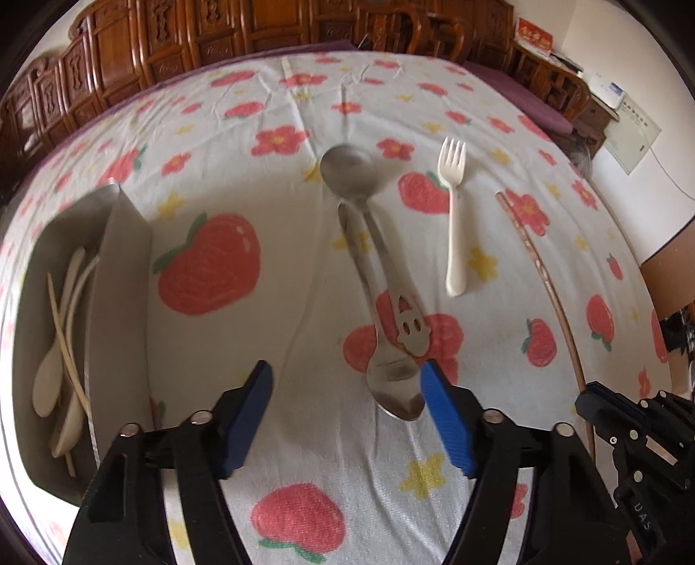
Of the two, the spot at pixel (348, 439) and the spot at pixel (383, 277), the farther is the spot at pixel (383, 277).
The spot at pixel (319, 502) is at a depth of 10.7 centimetres.
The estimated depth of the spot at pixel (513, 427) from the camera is 6.4 centimetres.
